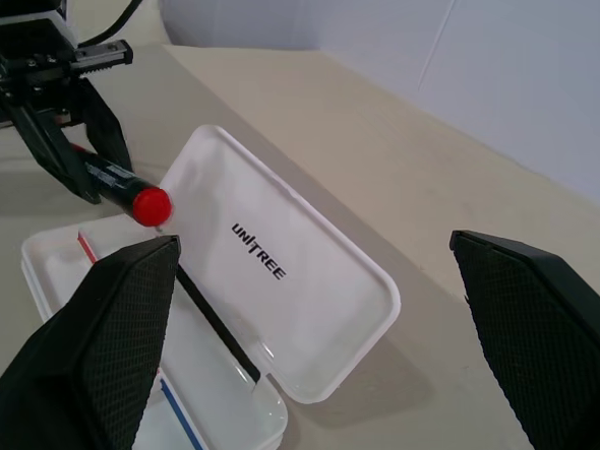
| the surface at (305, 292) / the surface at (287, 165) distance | 266 millimeters |
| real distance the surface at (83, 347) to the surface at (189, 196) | 253 millimeters |
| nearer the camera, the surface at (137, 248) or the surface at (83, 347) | the surface at (83, 347) |
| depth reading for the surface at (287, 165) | 489 millimeters |
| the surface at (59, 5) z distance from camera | 225 millimeters |
